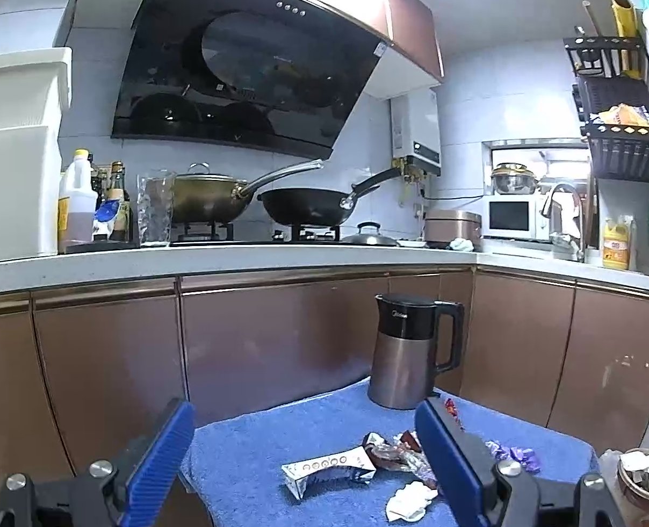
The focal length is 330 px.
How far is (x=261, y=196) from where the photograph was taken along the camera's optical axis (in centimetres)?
106.4

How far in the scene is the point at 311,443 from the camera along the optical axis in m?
0.523

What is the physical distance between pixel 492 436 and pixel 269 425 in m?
0.448

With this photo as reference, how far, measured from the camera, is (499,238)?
5.593ft

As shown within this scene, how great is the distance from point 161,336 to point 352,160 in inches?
52.64

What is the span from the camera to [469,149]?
71.68 inches

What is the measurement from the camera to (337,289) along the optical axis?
762 mm

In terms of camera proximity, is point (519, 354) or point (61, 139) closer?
point (61, 139)

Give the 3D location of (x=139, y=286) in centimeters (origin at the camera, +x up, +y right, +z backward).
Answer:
(-3.0, -29.8, -47.3)

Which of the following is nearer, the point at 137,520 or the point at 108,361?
the point at 137,520

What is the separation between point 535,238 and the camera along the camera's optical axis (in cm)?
150.3

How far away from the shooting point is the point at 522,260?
113.0 cm

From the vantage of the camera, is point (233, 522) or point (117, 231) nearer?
point (233, 522)

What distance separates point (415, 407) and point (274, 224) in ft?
2.959

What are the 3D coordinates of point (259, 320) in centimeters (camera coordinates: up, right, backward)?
(-11.1, -12.6, -62.8)

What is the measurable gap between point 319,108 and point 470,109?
1184mm

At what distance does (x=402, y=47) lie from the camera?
1180 millimetres

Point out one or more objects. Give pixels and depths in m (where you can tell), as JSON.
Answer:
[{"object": "flattened white carton", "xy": [329, 473], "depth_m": 0.397}, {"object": "crumpled white tissue", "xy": [410, 502], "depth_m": 0.340}, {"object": "full small bin", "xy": [643, 486]}]
